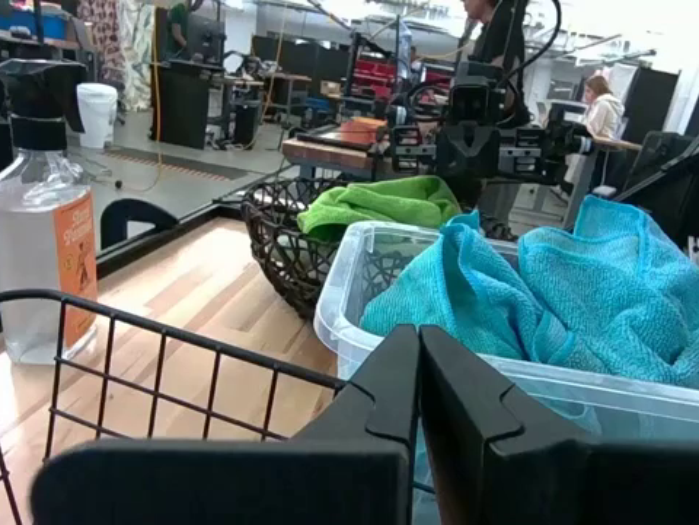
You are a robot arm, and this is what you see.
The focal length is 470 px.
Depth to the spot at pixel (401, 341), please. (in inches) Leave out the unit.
3.6
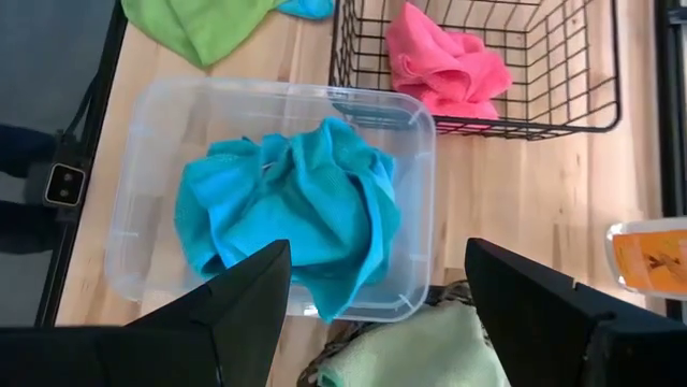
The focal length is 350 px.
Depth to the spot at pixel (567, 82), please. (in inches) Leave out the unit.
18.3
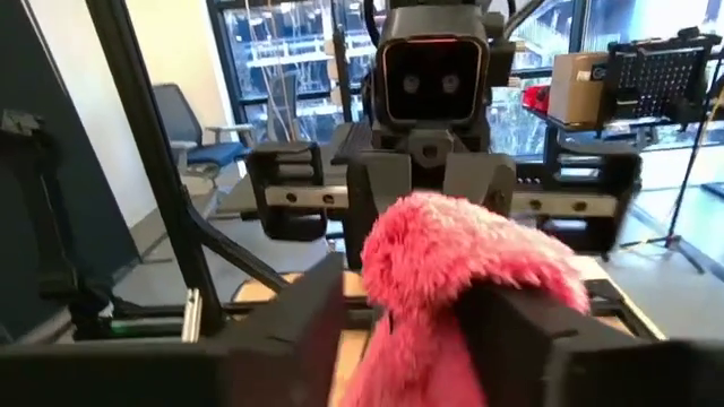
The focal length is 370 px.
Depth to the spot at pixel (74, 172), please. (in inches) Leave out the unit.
85.8
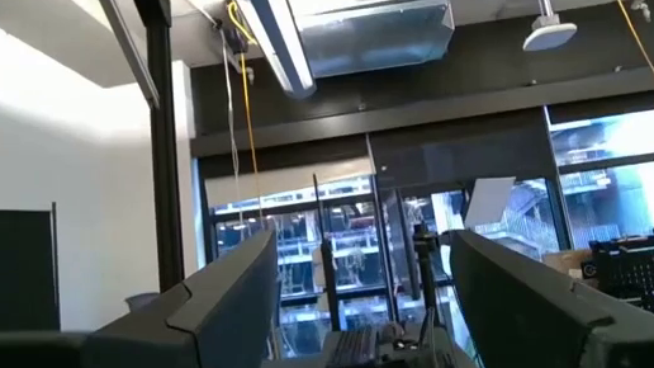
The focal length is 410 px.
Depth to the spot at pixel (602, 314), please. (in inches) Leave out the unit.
2.5
